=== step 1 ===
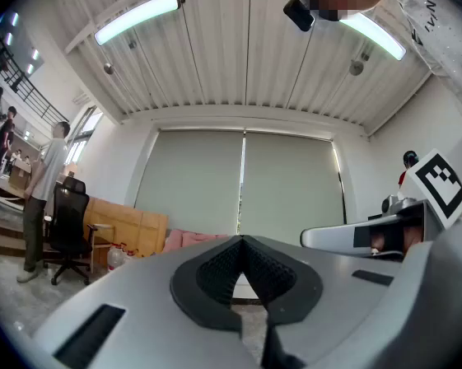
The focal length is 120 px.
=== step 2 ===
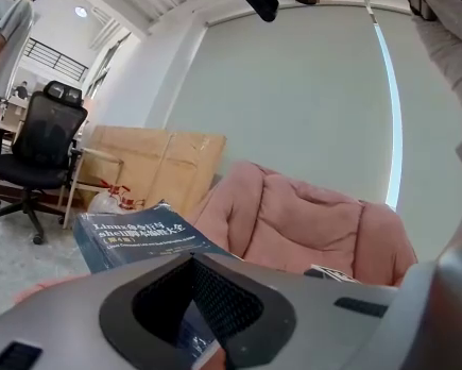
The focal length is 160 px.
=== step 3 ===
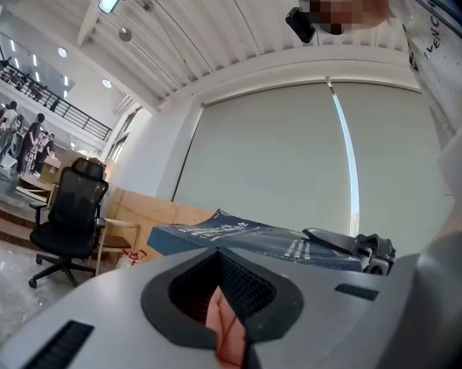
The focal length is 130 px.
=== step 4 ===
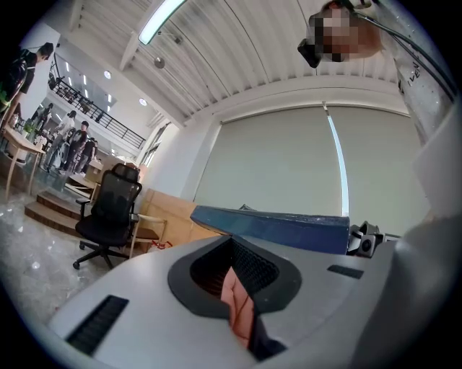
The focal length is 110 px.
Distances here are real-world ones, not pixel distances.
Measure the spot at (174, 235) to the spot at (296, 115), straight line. 2.13 meters
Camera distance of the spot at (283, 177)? 1.01 meters
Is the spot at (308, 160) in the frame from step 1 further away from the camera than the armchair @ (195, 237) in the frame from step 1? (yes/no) Yes
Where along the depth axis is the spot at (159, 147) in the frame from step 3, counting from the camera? 1.58 meters
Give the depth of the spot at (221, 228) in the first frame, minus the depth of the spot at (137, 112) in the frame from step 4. -3.02 meters
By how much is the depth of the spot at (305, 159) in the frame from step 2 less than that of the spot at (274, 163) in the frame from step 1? 0.94 meters
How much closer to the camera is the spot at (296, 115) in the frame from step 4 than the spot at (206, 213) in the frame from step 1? 0.54 meters
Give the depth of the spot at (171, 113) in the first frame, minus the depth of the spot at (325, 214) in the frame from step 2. 1.49 meters
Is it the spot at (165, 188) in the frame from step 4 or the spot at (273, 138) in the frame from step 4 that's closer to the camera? The spot at (273, 138) in the frame from step 4
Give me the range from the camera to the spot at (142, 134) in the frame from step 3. 2.08 meters
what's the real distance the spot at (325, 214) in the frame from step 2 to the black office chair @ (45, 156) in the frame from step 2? 1.75 meters
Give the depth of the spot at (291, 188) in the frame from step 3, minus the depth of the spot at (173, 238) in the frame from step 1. -0.20 meters
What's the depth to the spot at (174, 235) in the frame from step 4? 1.08 meters
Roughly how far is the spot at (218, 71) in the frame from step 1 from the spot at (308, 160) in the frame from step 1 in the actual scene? 1.97 meters
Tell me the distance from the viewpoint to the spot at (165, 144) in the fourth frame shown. 2.60 meters
